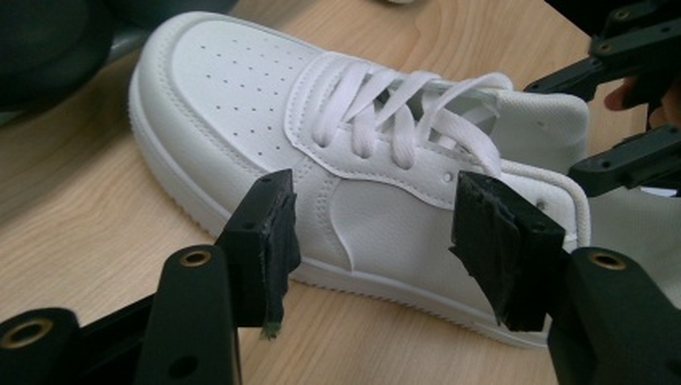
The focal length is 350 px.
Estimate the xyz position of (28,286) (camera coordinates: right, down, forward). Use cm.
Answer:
(-12.7, 3.8, 14.0)

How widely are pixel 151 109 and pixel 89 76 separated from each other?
4.1 cm

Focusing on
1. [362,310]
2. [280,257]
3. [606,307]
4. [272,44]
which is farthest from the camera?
[362,310]

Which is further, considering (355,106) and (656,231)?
(656,231)

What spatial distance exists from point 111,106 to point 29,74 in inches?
1.65

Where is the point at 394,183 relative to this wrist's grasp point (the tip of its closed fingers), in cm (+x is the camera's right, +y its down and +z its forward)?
(1.1, -1.1, 2.2)

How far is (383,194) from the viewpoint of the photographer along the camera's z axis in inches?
5.45

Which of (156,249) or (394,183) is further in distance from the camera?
(156,249)

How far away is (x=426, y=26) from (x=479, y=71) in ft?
0.201

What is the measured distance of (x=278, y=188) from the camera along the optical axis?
91 mm

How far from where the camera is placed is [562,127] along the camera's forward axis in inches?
5.88

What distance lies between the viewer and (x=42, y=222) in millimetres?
151

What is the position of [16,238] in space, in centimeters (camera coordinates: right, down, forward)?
(-13.6, 1.9, 14.6)

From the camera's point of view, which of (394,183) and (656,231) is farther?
(656,231)

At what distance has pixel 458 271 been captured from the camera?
0.152 m

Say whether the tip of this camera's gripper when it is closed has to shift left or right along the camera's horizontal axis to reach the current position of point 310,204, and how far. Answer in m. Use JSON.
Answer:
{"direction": "left", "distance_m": 0.022}

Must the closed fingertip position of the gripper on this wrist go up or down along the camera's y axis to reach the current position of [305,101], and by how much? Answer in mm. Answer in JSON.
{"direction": "up", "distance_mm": 45}

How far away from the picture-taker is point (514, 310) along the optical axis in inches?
3.01

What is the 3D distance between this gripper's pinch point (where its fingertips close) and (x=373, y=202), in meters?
0.027

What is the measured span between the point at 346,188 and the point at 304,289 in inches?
2.65

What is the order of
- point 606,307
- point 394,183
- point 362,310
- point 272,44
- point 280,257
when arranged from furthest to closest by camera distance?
1. point 362,310
2. point 272,44
3. point 394,183
4. point 280,257
5. point 606,307

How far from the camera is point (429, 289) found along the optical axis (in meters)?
0.160

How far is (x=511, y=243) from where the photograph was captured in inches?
2.95

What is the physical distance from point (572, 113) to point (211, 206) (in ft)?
0.513

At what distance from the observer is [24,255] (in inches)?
5.67

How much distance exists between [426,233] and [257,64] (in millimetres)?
102

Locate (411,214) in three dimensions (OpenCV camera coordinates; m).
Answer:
(0.028, 0.009, 0.139)
